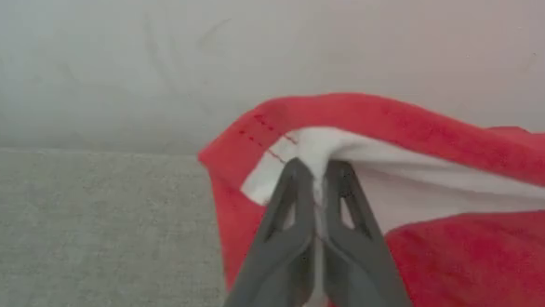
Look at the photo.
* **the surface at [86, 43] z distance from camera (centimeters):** 30
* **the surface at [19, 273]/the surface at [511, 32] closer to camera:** surface at [19, 273]
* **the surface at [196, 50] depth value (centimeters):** 30
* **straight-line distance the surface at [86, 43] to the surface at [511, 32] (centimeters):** 27
